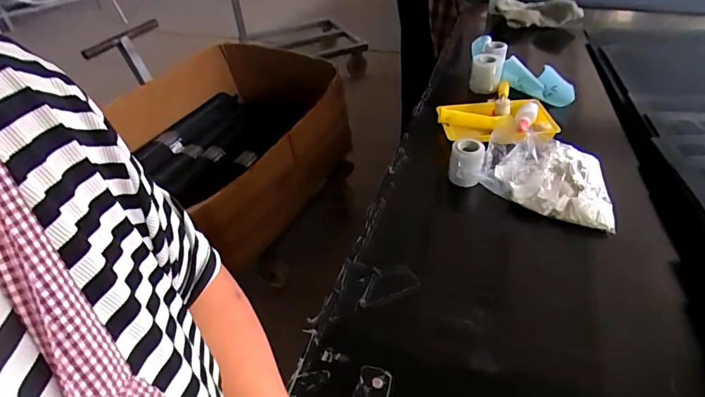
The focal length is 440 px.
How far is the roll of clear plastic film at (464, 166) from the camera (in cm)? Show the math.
Edges: (466, 138), (466, 187)
Physical size ≈ 8.0 cm
Apparent size = 187 − 138 = 49 px
Distance from the camera = focal length × physical size ÷ apparent size = 440 × 8.0 ÷ 49 = 71.8 cm
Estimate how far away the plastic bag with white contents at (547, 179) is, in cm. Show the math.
Edges: (481, 171), (613, 205)
Physical size ≈ 21.4 cm
Apparent size = √((613 − 481)² + (205 − 171)²) = 136 px
Distance from the camera = focal length × physical size ÷ apparent size = 440 × 21.4 ÷ 136 = 69.2 cm
